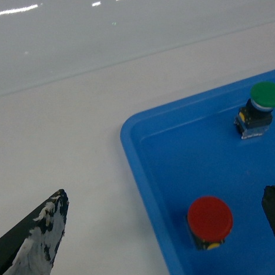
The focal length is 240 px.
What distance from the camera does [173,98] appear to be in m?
0.38

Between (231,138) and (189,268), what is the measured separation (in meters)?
0.18

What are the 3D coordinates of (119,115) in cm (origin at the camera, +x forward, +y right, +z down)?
(37.0, -2.7, -3.3)

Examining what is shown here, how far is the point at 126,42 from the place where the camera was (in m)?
0.44

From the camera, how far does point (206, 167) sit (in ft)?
1.01

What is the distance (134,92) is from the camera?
39.7 cm

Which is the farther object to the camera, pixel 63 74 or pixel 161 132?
pixel 63 74

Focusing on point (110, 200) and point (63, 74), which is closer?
point (110, 200)

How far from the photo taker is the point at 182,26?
45.1cm

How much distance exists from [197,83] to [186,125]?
92 millimetres

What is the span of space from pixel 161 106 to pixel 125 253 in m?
0.19

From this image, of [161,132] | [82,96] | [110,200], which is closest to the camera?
[110,200]

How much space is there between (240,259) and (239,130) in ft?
0.54

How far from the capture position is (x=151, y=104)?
1.236ft

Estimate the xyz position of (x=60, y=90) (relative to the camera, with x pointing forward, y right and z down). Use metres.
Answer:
(0.414, -0.130, -0.079)

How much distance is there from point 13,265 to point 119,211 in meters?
0.23

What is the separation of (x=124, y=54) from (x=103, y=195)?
0.27 m

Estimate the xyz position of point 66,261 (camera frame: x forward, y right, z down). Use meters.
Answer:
(0.262, -0.079, 0.137)

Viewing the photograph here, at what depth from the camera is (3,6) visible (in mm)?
359

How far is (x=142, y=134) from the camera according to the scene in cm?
33.5

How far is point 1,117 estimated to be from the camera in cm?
39.0

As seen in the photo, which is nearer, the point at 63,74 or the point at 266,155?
the point at 266,155

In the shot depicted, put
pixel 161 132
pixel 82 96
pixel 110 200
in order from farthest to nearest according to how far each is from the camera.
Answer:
pixel 82 96, pixel 161 132, pixel 110 200
